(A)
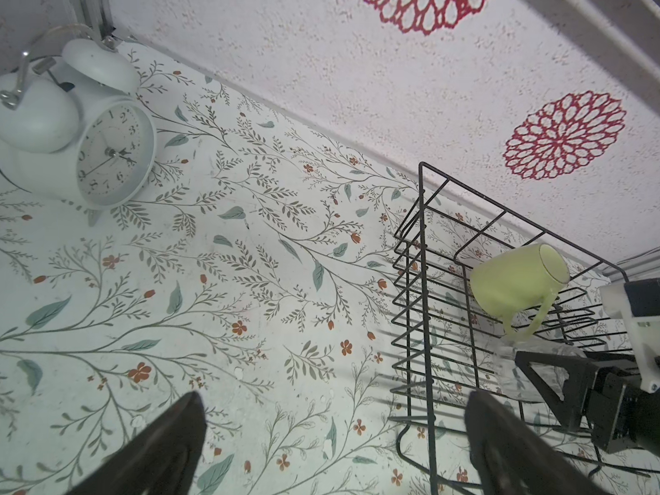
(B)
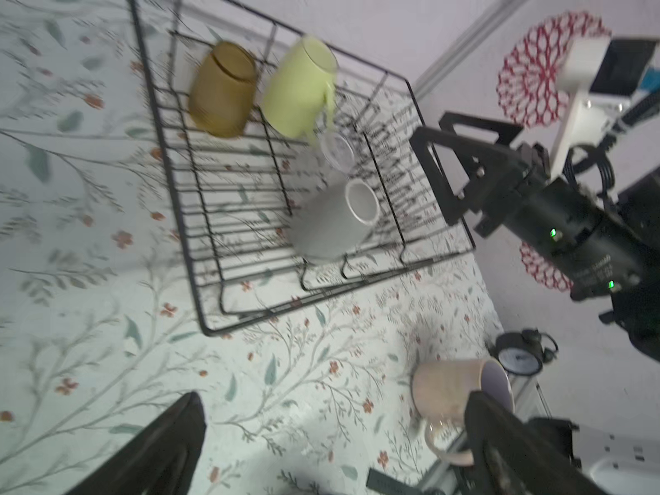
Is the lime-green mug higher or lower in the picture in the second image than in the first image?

higher

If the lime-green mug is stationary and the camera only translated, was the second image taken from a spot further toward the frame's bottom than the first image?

yes

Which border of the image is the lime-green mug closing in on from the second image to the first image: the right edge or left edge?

right edge

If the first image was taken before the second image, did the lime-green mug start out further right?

yes

